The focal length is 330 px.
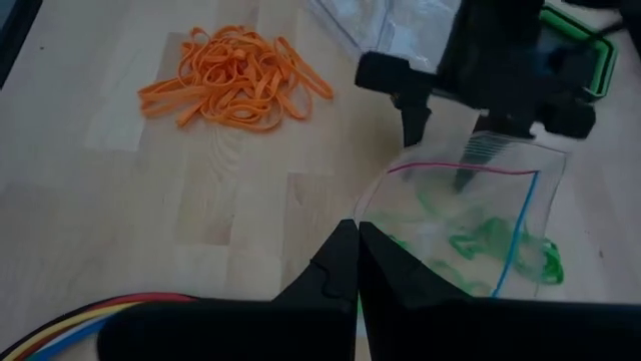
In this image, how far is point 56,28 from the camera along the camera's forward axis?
0.30 m

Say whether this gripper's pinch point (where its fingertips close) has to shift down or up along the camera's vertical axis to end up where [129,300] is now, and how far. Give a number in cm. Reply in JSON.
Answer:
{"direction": "down", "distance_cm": 6.3}

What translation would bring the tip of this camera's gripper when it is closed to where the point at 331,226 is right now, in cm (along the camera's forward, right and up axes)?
(17.1, -0.3, -1.9)

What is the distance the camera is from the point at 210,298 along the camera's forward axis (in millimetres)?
243

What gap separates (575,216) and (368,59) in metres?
0.27

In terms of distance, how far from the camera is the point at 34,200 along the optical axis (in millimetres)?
247

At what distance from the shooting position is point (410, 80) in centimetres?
26.0

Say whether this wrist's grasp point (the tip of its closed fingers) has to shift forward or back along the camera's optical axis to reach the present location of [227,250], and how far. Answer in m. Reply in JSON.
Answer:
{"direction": "forward", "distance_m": 0.149}

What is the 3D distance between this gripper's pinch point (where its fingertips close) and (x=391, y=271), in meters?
0.04

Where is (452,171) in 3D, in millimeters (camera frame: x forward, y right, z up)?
(321, 128, 10)

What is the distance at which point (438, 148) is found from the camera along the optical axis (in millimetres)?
329

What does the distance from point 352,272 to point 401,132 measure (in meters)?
0.28

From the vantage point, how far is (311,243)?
272 mm

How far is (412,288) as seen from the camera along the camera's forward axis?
0.06 m

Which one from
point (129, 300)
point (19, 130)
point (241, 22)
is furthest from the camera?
point (241, 22)

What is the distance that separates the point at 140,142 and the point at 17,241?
0.11 m

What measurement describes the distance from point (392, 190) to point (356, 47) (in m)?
0.17

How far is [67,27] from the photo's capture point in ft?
1.01

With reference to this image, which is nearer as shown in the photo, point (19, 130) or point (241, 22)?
point (19, 130)

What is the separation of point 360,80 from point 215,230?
167 millimetres

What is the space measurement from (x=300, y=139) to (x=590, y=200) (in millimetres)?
309

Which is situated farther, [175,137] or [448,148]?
[448,148]

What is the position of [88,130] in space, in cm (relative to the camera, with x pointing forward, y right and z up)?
(27.4, -19.8, 4.3)

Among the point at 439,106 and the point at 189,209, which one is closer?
the point at 189,209

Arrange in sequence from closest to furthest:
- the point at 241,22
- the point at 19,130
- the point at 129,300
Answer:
the point at 129,300
the point at 19,130
the point at 241,22

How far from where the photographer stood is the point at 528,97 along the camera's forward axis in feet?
0.80

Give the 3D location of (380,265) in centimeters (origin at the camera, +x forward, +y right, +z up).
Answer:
(7.2, 1.3, -1.8)
